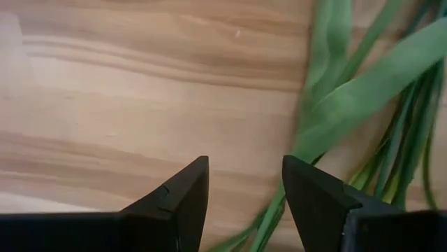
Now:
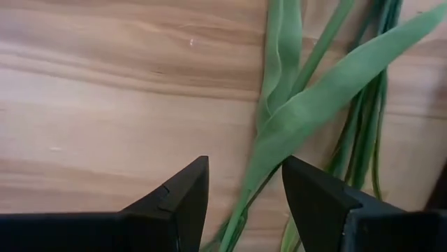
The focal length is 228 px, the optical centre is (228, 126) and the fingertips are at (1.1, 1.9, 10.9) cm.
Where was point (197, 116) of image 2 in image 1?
[239, 106]
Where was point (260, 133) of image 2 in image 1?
[303, 123]
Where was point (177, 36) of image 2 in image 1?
[224, 28]
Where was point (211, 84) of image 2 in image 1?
[254, 75]
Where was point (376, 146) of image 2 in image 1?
[429, 140]
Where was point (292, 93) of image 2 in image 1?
[338, 83]
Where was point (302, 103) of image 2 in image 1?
[348, 93]
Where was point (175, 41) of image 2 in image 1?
[222, 33]
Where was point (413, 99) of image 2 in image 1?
out of view
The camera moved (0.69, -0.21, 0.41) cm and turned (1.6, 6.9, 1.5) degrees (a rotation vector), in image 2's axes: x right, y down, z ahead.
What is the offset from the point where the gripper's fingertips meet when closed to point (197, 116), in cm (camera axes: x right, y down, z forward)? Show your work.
Same point in image 1: (239, 106)
Lens distortion: small
With the camera's turn undone = (239, 106) rotated by (-1.6, -6.9, -1.5) degrees = (211, 112)
Shift in x = 211 − 197 = 14 px
Pixels from centre = 211 − 228 = -17 px
Depth = (focal length × move right − pixels from centre × move ahead) ÷ shift = (228 × 0.69 − (-17) × 0.41) ÷ 14 = (157.32 − (-6.97)) ÷ 14 = 164.29 ÷ 14 = 11.7 cm
Right of the camera = (x − centre x) × depth ÷ focal length = (197 − 228) × 11.7 ÷ 228 = -1.6 cm
Down from the camera = (y − centre y) × depth ÷ focal length = (116 − 126) × 11.7 ÷ 228 = -0.5 cm
From the fingertips = (right, down, depth) − fingertips = (-1.6, -0.5, 11.7) − (1.1, 1.9, 10.9) = (-2.7, -2.4, 0.8) cm
Between the fingers? no
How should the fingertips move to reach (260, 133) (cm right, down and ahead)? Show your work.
Same point in image 1: (303, 123)
Lens distortion: small, but the parallax is too slight for a reliable depth
Estimated depth ≈ 11.6 cm
Right of the camera = (x − centre x) × depth ÷ focal length = (260 − 228) × 11.6 ÷ 228 = 1.6 cm
Down from the camera = (y − centre y) × depth ÷ focal length = (133 − 126) × 11.6 ÷ 228 = 0.4 cm
From the fingertips = (right, down, depth) − fingertips = (1.6, 0.4, 11.6) − (1.1, 1.9, 10.9) = (0.5, -1.5, 0.7) cm
Between the fingers? maybe
